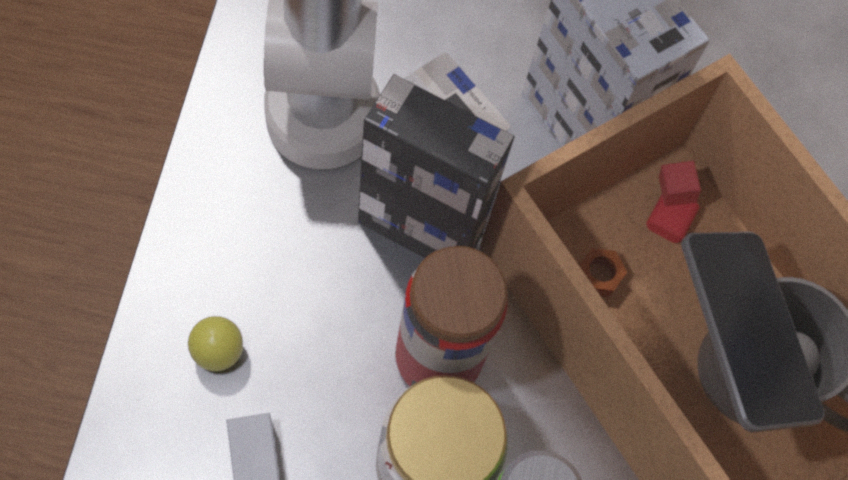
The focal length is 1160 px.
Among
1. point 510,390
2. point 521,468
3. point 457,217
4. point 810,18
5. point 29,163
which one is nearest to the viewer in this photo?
point 521,468

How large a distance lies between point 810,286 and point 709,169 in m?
0.14

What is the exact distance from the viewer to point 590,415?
33.65 inches

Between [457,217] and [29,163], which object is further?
[29,163]

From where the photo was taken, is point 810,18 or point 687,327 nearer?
point 687,327

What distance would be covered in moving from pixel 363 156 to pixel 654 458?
28.5 cm

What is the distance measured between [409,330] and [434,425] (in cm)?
6.3

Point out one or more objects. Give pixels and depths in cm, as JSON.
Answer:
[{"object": "phone", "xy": [752, 331], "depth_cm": 77.7}, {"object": "jar", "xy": [450, 315], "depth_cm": 71.6}]

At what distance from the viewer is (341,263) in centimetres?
88.4

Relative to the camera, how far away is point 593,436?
2.786 ft

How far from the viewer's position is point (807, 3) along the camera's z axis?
3.294 feet

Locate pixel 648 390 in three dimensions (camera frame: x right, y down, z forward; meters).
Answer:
(0.143, 0.096, 0.740)

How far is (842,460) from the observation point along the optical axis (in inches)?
33.60

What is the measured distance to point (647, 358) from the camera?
87.1 centimetres

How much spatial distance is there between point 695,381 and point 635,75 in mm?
243

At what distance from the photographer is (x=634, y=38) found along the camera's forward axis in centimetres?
78.1

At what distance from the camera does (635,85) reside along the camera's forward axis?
2.550ft

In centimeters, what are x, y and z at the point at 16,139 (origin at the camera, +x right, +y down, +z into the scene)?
(-66.3, -16.4, 189.1)
